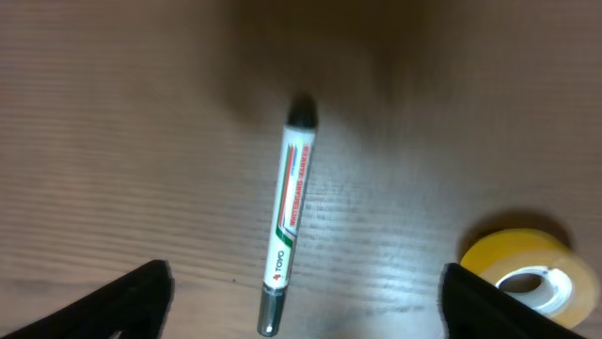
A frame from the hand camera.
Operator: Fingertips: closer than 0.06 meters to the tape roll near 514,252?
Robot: No
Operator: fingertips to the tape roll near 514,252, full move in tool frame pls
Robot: 0.102 meters right / 0.027 meters down / 0.043 meters forward
